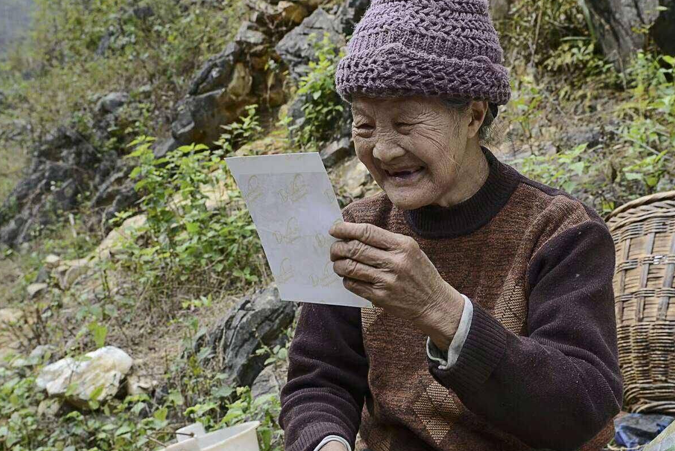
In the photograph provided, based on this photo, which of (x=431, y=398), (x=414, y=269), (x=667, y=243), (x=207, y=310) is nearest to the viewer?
(x=414, y=269)

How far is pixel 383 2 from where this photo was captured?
179 cm

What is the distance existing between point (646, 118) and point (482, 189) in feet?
9.57

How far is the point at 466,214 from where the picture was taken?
1.80 m

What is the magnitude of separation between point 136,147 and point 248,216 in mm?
2181

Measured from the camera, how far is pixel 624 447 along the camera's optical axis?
255 centimetres

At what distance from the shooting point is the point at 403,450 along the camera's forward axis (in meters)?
1.81

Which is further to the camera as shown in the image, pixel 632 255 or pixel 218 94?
pixel 218 94

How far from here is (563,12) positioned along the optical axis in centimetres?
538

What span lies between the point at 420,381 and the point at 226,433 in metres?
1.41

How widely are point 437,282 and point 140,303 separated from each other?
14.2ft

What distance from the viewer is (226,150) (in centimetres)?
645

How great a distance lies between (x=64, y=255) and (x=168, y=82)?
203cm

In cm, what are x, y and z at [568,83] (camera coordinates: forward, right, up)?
(537, 136, 84)

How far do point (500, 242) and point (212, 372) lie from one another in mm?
2678

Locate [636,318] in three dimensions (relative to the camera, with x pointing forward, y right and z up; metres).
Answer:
(2.90, 0.94, -0.29)

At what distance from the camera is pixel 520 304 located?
1.72 metres

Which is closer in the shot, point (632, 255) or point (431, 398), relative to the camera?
point (431, 398)

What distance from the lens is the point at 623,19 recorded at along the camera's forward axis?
5095mm

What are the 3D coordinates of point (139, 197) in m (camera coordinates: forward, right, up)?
(7.74, -1.68, 0.24)

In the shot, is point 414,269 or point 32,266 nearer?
point 414,269

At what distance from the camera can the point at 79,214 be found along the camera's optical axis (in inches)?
340

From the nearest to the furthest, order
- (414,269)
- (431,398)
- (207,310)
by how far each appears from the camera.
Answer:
(414,269) < (431,398) < (207,310)
